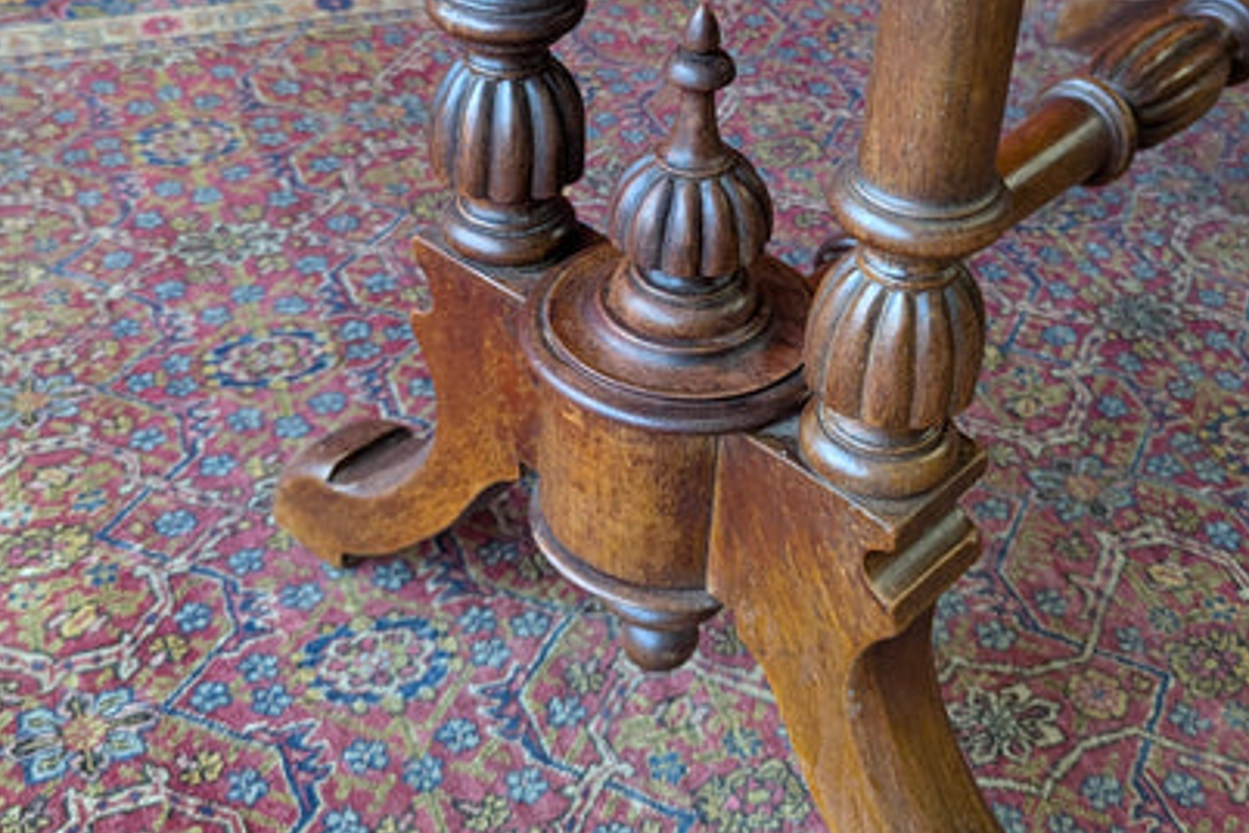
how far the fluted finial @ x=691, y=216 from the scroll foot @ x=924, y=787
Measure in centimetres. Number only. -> 20.8
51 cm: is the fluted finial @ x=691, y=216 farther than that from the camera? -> yes
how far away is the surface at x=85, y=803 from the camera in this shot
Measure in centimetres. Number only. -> 89.5
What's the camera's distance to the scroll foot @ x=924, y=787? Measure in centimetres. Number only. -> 81.3
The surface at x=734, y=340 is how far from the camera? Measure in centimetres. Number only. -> 82.6
